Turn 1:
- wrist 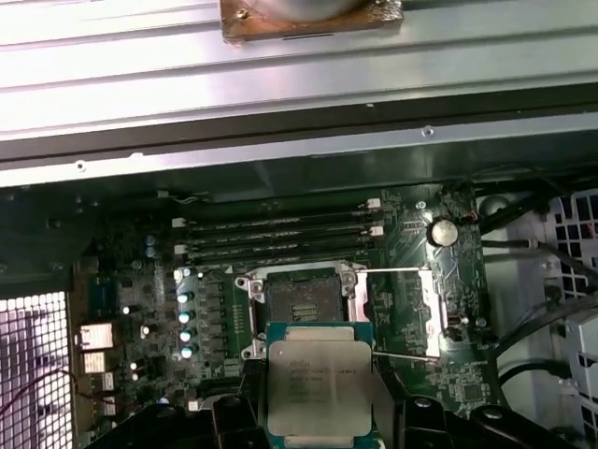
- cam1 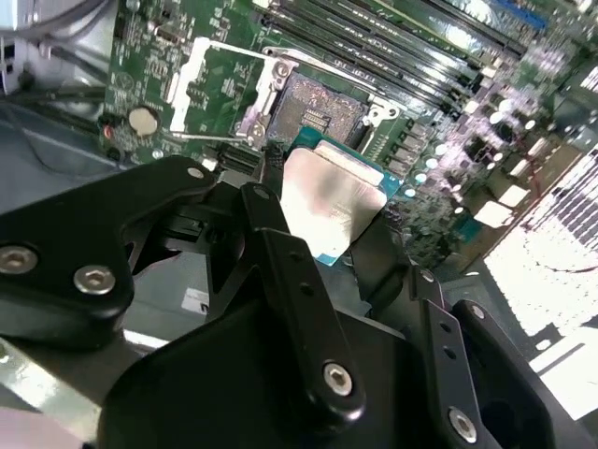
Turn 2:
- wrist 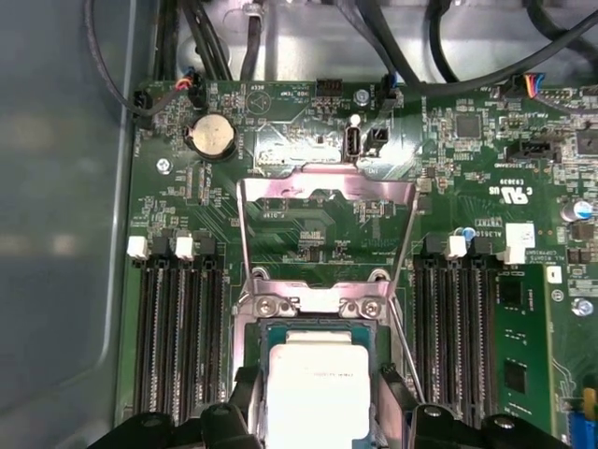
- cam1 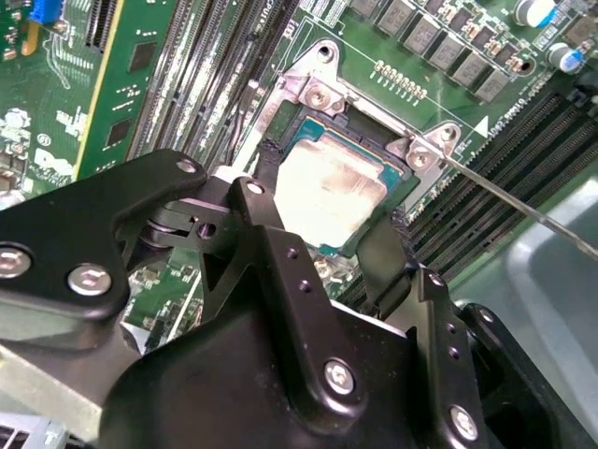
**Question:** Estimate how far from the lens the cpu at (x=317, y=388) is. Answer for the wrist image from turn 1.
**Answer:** 15.1 centimeters

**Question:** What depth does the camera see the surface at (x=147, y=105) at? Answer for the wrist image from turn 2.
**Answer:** 17.4 centimeters

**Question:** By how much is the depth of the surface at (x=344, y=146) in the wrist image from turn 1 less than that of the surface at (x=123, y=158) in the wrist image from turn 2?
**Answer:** 2.9 centimeters

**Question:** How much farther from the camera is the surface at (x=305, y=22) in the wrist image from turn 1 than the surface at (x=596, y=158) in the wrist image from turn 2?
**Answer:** 14.0 centimeters

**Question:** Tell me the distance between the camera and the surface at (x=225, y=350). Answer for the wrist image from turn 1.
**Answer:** 28.5 centimeters

